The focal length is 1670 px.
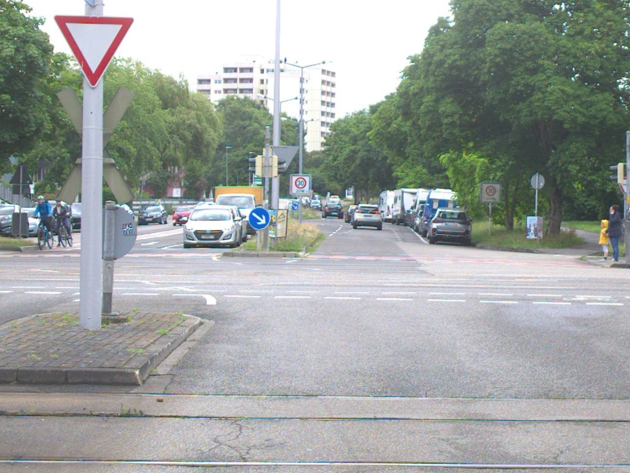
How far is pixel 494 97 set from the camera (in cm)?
7254

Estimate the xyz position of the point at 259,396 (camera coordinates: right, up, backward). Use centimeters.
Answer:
(-44, -126, -1328)

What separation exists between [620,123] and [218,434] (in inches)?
2173

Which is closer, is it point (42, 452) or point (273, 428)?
point (42, 452)

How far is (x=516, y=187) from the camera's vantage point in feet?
251

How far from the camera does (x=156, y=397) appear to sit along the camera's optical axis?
43.0 feet

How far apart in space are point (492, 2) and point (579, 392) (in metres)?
53.6

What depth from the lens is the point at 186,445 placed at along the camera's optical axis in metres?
10.4

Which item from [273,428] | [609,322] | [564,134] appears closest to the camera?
[273,428]

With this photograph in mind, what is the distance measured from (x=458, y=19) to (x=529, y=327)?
52493mm

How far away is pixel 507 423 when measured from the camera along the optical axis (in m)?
11.8

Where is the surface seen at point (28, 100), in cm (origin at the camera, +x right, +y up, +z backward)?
(-880, 414, -5128)

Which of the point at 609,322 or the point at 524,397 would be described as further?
the point at 609,322

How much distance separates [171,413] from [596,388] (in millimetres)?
3838

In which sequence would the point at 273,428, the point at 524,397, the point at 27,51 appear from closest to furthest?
the point at 273,428 → the point at 524,397 → the point at 27,51

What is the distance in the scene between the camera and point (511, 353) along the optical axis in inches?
634

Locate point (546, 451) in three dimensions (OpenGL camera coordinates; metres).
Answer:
(1.45, -1.34, -10.48)

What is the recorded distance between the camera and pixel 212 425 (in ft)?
37.5

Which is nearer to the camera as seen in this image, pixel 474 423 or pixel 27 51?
pixel 474 423

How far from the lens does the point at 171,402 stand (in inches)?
497

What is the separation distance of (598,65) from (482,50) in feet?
15.4

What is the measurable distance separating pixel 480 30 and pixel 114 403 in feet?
187

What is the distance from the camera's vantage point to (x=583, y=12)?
244 feet
